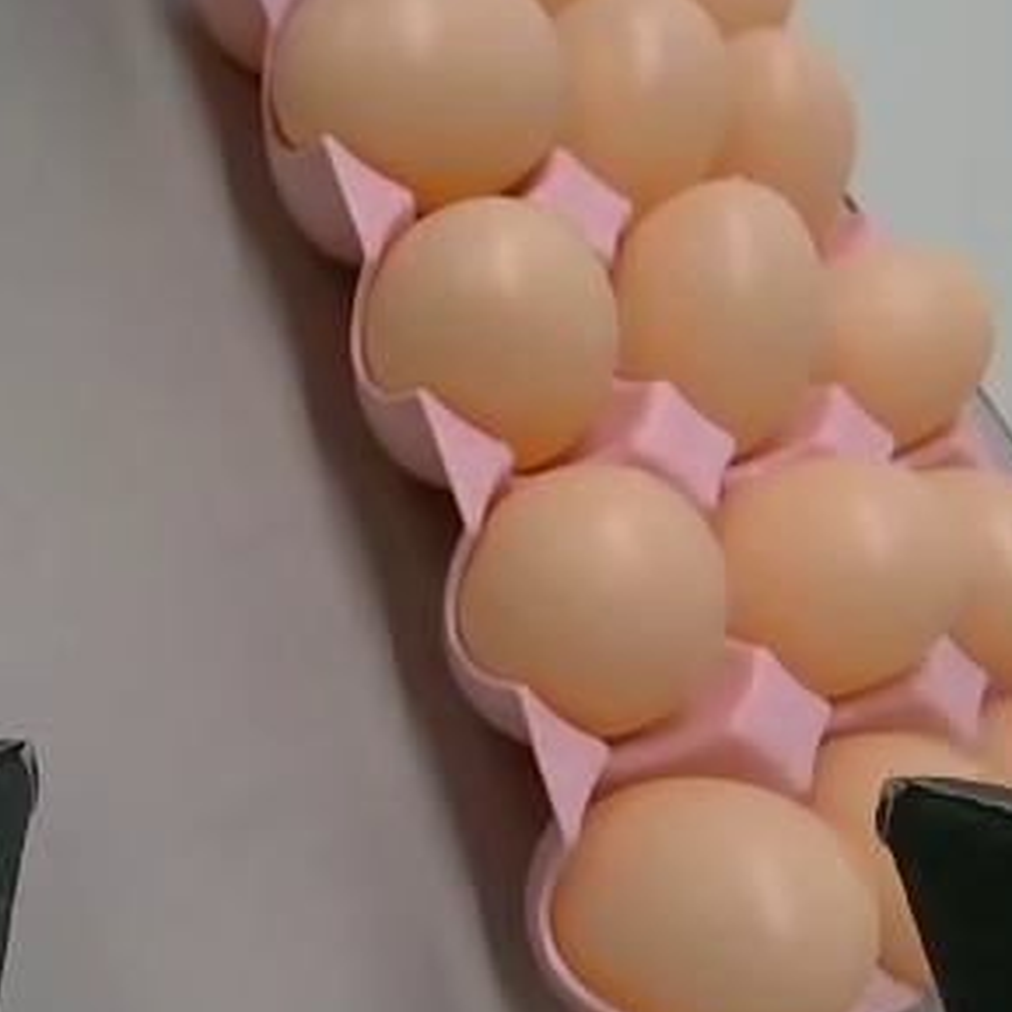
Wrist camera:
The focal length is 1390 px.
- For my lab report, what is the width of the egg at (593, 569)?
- Somewhere near 0.039 meters.
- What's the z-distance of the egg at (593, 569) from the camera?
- Its depth is about 0.193 meters.
